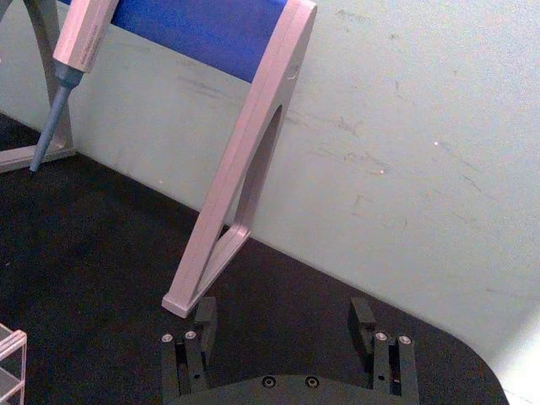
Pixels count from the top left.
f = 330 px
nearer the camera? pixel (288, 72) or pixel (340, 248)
Pixel (288, 72) is nearer.
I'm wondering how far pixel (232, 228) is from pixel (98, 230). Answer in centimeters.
It's about 15.0 cm.
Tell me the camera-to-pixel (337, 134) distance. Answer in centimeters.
Estimated at 38.4 cm.
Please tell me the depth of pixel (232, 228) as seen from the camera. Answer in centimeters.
I'd say 41.3 cm.
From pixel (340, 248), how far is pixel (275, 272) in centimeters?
~9.1 cm
